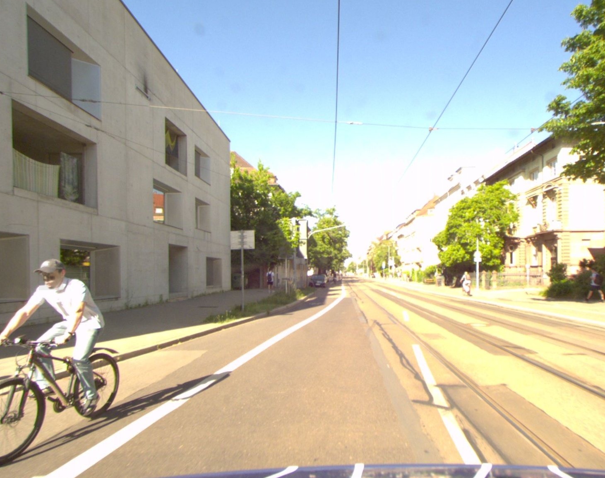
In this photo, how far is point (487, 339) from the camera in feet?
27.0

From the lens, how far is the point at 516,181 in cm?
3752

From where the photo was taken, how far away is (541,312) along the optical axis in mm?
13494

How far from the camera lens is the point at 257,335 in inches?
436

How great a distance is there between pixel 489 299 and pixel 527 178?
20.9 m

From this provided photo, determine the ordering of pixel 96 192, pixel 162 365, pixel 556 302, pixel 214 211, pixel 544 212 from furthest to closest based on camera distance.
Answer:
pixel 544 212, pixel 214 211, pixel 556 302, pixel 96 192, pixel 162 365

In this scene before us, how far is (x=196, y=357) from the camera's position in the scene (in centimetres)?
850

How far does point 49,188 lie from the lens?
46.2 ft

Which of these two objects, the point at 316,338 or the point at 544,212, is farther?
the point at 544,212

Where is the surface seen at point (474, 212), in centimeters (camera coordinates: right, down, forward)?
(1577, -243, 3281)

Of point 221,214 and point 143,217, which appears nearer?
point 143,217

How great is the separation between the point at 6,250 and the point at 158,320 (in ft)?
15.1

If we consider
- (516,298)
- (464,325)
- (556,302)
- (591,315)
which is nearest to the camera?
(464,325)

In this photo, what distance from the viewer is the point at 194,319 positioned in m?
14.2

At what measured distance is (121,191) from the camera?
1725 cm

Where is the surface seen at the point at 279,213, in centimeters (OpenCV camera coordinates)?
(-188, -228, 3736)

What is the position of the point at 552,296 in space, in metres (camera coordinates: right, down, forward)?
(15.09, 3.41, 20.49)

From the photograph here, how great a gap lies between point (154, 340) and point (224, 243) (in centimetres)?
2005

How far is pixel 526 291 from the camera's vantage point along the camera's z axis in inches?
1051

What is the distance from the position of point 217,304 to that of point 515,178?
1322 inches

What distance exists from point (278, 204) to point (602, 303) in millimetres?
27169

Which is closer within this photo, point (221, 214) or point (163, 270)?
point (163, 270)

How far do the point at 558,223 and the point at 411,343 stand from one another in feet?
93.1
